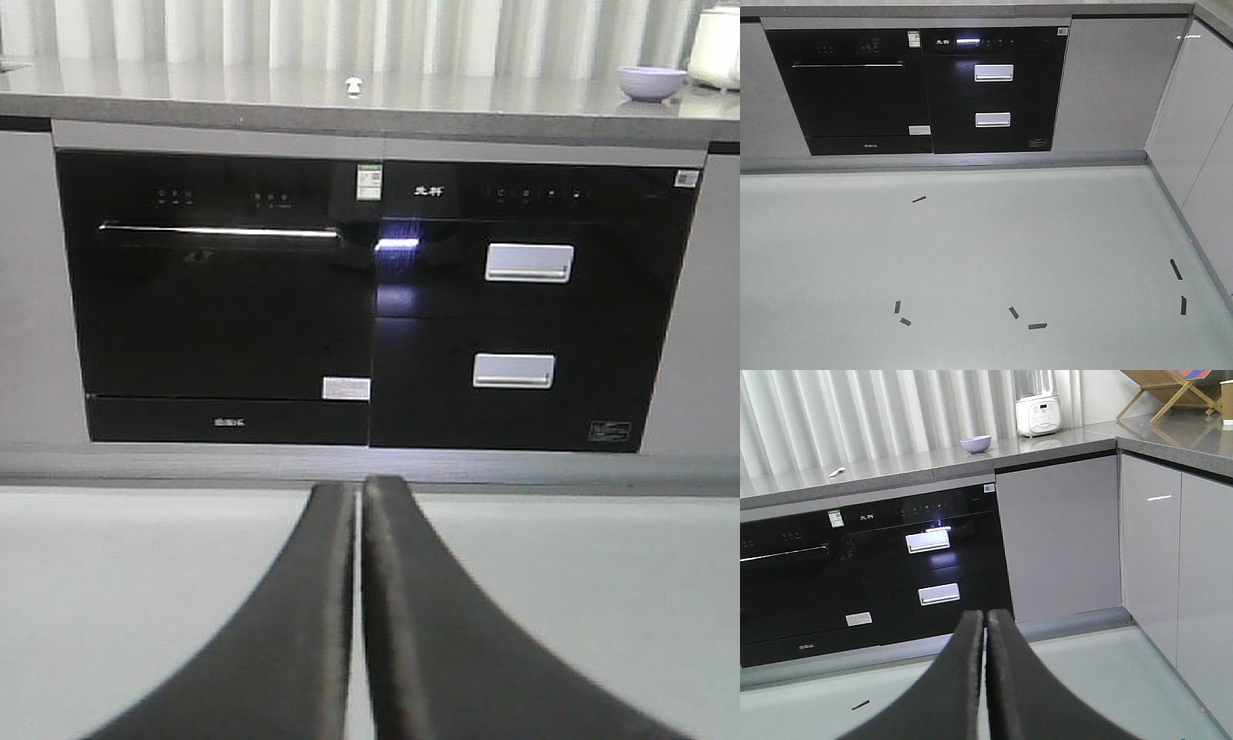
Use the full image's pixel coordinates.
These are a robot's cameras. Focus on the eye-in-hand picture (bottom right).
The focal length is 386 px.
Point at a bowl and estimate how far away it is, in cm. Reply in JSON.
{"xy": [975, 444], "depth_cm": 156.4}
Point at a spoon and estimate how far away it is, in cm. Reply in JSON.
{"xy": [836, 471], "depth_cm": 166.5}
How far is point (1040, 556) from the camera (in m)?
1.578
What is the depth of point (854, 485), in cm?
141.4
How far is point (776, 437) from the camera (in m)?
1.993
